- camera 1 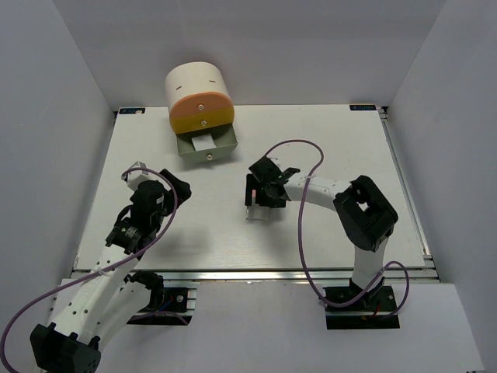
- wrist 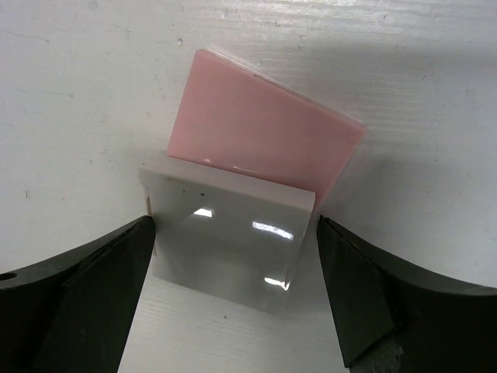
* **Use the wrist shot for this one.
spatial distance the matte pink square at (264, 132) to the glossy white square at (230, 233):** 5.1 cm
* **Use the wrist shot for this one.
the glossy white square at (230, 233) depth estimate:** 14.8 cm
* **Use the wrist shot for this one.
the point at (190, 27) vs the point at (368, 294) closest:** the point at (368, 294)
